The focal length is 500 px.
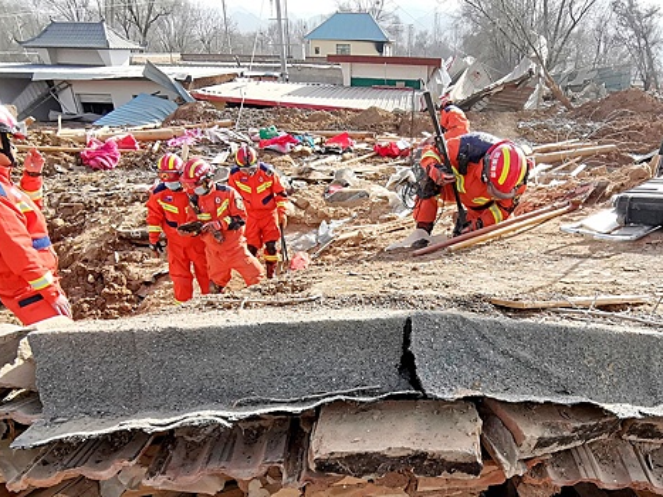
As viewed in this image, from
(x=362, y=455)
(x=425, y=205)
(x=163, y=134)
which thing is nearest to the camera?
(x=362, y=455)

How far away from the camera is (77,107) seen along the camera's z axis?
26.0 meters

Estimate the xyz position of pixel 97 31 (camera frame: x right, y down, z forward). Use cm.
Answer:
(-1388, -1290, 3077)

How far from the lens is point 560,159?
1112 centimetres

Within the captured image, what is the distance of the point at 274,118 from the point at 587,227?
16377 mm

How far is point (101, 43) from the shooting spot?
30246mm

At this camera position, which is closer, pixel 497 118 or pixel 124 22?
pixel 497 118

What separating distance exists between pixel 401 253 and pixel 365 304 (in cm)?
277

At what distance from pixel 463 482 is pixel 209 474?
1.05 meters

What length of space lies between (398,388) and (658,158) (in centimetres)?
558

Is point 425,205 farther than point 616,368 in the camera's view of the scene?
Yes

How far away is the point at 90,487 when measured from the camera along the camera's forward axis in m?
2.43

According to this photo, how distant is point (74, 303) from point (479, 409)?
25.9 ft

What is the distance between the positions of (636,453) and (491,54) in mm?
50939

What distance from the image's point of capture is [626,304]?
2.62 m

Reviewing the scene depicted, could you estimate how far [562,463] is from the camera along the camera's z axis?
2024 mm

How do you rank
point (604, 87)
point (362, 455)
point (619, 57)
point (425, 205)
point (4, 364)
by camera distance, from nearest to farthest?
point (362, 455) → point (4, 364) → point (425, 205) → point (604, 87) → point (619, 57)

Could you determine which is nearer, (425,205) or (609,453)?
(609,453)

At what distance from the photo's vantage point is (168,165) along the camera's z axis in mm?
6362

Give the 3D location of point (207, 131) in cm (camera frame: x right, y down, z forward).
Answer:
(-402, -385, 1669)

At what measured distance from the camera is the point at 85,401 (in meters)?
2.06

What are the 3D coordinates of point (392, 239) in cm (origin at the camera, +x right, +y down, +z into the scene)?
(85, -13, 684)

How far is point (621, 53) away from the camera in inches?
1979
